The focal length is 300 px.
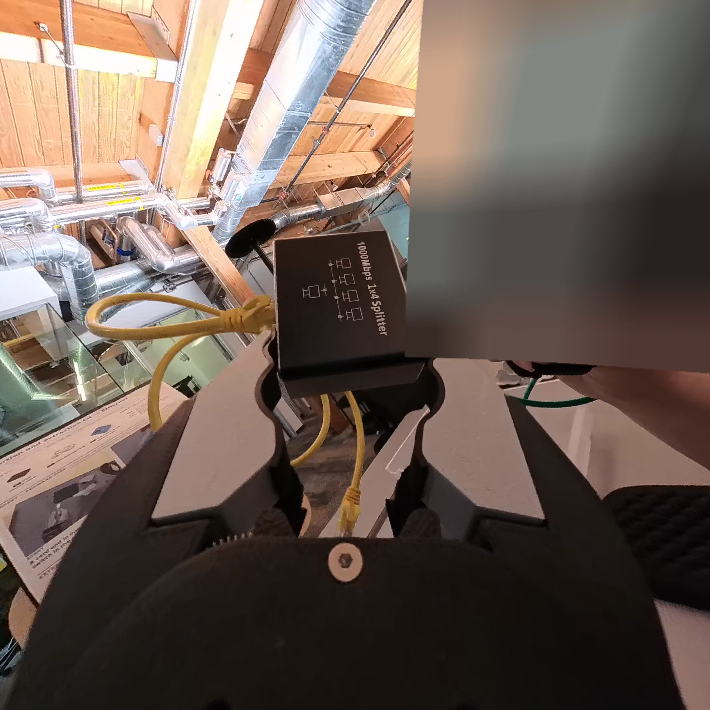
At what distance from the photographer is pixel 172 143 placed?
8.154ft

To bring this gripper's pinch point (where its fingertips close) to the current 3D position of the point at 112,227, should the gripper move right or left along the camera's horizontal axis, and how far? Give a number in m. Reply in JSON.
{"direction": "left", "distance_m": 2.483}

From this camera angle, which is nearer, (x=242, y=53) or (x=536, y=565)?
(x=536, y=565)

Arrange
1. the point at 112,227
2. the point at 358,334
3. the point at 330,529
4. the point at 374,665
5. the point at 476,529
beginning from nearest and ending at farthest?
the point at 374,665
the point at 476,529
the point at 358,334
the point at 330,529
the point at 112,227

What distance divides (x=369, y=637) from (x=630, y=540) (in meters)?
0.440

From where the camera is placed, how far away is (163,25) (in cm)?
198.7

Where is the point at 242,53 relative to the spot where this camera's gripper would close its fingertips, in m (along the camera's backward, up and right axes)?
(-1.828, 1.991, -0.748)

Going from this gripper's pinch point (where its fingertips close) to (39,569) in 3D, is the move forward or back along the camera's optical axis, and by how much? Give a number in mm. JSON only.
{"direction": "forward", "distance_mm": 220}

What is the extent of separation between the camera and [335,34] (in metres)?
1.907

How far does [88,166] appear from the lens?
2.626 metres

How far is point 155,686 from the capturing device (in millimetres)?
38

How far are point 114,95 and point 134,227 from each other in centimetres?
100.9

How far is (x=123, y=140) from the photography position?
104.02 inches

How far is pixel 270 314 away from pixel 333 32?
266.0cm

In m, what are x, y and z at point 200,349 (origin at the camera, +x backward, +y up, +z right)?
(-4.640, 0.089, -2.399)

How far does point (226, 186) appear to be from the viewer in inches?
106.56

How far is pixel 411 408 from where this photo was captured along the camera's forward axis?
118.4 centimetres

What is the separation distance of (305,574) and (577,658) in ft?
0.130

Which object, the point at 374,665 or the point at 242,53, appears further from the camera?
the point at 242,53

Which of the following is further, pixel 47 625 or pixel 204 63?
pixel 204 63

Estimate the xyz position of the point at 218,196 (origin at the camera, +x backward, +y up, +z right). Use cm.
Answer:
(-304.5, 162.0, -139.7)

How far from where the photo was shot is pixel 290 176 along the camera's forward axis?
432.3 centimetres

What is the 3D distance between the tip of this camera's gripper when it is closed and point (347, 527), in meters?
0.154

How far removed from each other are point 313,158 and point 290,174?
2.282 ft

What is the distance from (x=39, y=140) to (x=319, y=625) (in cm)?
363.5

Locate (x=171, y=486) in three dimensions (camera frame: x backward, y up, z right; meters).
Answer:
(-0.066, -0.029, -0.041)

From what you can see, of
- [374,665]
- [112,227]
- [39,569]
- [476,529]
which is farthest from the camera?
[112,227]
